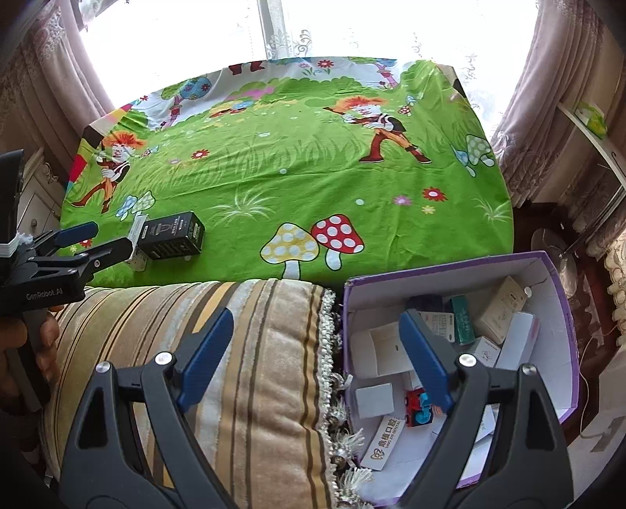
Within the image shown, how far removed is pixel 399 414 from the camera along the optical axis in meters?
0.24

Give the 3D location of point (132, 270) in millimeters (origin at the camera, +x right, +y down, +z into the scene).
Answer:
(-261, 39, 266)

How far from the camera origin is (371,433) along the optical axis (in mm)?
226

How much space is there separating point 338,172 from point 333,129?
0.409 ft

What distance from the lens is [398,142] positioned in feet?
1.19

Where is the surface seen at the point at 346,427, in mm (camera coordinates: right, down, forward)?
(23, 146, 149)

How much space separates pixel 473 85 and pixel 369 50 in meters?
0.42

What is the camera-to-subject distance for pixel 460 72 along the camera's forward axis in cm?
56.8

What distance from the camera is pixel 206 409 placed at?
0.348ft

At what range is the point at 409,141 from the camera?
1.206 feet

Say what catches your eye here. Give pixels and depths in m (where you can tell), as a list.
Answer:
- white carton (137, 231): 0.259 m
- wall shelf (602, 145)
- purple box (449, 271): 0.241 m

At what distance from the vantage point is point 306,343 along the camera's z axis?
0.17 metres

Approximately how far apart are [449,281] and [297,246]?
19.3 centimetres

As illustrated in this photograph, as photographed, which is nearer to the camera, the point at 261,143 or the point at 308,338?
the point at 308,338

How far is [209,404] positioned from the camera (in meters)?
0.11

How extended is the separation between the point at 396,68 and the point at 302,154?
1.380 feet

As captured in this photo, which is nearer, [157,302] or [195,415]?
[195,415]

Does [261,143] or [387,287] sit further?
[261,143]
